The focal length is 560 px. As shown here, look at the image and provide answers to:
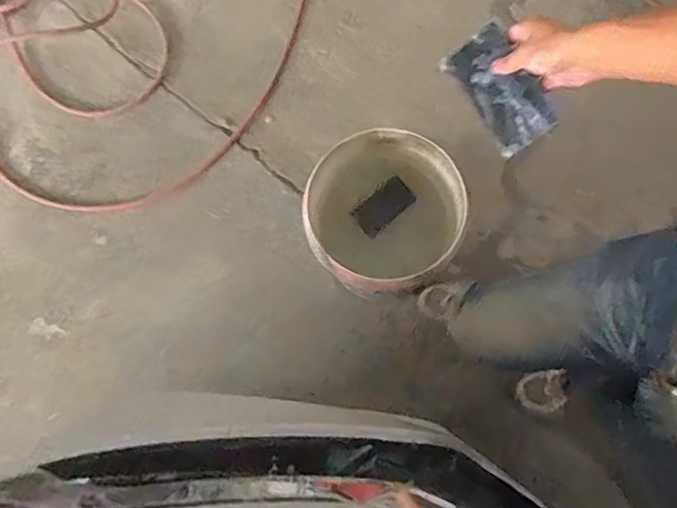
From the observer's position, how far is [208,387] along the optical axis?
1.361 metres

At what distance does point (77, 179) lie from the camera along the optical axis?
4.963 ft

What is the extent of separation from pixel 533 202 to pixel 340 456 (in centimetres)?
86.6

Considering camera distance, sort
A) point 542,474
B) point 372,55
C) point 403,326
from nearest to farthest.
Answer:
1. point 542,474
2. point 403,326
3. point 372,55

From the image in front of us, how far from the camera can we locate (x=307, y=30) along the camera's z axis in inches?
59.80

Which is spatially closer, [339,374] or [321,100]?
[339,374]

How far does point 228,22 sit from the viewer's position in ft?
5.258

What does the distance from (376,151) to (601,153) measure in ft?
1.895

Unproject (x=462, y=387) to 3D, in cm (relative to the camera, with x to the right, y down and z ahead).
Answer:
(29.5, 30.5, 131.7)

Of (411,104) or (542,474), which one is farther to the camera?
(411,104)

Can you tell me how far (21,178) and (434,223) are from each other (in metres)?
1.094

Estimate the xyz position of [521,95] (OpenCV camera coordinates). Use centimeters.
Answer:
(20.9, -18.0, 60.6)

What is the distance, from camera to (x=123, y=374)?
1.404m

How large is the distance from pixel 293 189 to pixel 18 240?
0.731 metres

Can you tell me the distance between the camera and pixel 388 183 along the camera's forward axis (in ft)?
3.939

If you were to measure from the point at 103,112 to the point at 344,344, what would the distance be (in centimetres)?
90.3

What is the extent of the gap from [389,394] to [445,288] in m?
0.273

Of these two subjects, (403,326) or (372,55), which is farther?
(372,55)

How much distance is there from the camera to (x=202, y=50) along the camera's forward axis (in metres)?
1.580

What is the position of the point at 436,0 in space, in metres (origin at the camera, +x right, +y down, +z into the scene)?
(0.280, -0.718, 1.509)

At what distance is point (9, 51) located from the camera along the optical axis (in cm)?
149.0

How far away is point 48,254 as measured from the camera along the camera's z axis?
1.524m

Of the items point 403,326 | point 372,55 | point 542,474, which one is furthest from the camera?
point 372,55
